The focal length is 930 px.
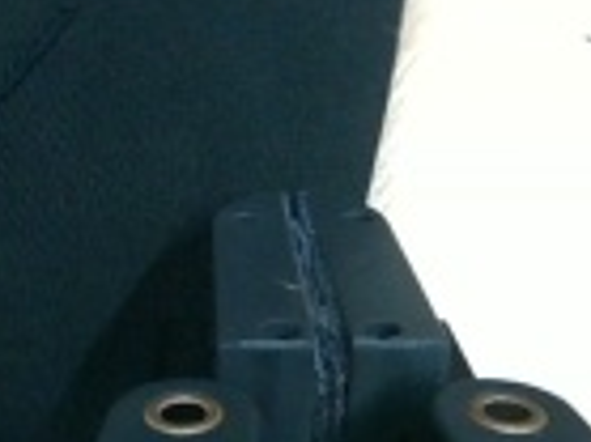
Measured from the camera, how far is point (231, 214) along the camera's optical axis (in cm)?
11.0

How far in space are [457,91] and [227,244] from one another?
63mm

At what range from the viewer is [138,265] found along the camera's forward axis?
0.11 m

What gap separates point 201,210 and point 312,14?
37mm

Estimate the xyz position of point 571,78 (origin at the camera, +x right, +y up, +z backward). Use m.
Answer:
(0.045, 0.023, -0.157)

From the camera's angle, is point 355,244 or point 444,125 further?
point 444,125

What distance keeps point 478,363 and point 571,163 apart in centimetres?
3.9

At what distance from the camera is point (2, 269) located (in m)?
0.10

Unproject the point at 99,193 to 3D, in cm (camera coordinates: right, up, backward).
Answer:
(-2.4, 0.3, -11.3)

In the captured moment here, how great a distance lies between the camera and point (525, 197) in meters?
0.15

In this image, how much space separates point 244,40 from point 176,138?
0.02 meters

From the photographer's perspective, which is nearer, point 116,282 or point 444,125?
point 116,282

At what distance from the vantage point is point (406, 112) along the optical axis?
0.474 ft

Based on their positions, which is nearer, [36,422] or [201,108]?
[36,422]

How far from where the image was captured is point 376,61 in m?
0.14

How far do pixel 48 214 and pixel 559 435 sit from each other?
0.06 metres

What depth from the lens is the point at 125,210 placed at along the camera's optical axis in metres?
0.11

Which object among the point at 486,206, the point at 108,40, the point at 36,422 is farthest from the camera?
the point at 486,206

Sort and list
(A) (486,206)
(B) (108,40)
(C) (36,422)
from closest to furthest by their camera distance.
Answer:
(C) (36,422) → (B) (108,40) → (A) (486,206)

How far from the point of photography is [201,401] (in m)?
0.08

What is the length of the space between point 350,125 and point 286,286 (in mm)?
43

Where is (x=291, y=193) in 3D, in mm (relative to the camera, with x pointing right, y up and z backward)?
(-1, 3, -119)

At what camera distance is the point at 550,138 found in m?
0.15
